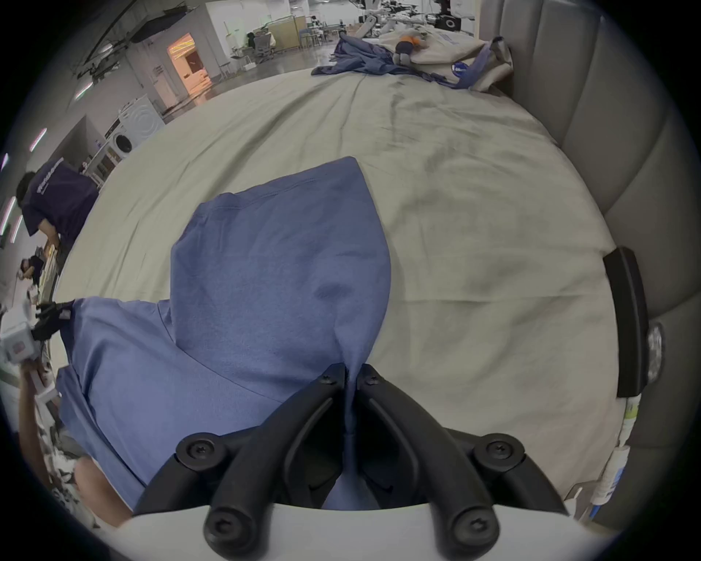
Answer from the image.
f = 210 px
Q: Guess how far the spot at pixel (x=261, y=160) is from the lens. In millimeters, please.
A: 197 mm.
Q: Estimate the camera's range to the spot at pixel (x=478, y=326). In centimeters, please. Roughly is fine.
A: 11 cm.
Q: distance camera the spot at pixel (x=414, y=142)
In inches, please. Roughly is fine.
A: 7 in.
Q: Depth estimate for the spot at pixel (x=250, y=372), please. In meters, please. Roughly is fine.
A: 0.11 m.
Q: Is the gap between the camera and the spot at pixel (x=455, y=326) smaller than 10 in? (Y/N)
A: Y.
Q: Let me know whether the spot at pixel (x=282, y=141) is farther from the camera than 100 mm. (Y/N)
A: Y.
